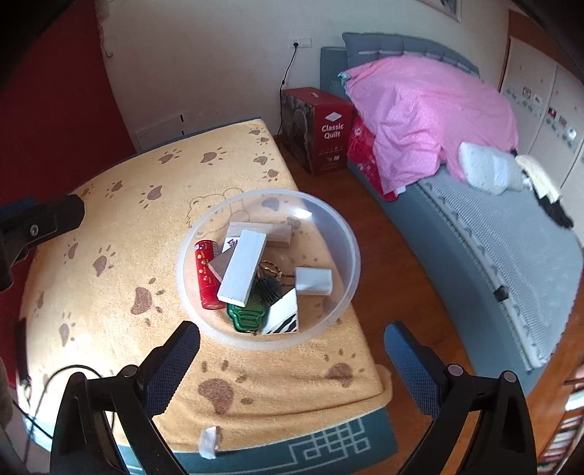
Q: Report the depth value at the spot at pixel <425, 275>. [inches]
A: 41
Q: Using depth, how far is the spot at pixel <305, 238> from the spot at pixel <200, 299> in inches?
A: 6
Q: Can you tell if the spot at pixel <272, 196> is more than 9 in away from the camera? (yes/no)
A: yes
Q: I'm trying to figure out if the spot at pixel <418, 430> or the spot at pixel <239, 298> is closer to the camera. Which?
A: spot at pixel <239, 298>
Q: Depth reading at the spot at pixel <305, 238> in inches?
A: 13
Q: Depth estimate for the spot at pixel <218, 300>, please. [inches]
A: 9
Q: distance the spot at pixel <425, 275> and the spot at pixel <218, 300>
[inches]
A: 44
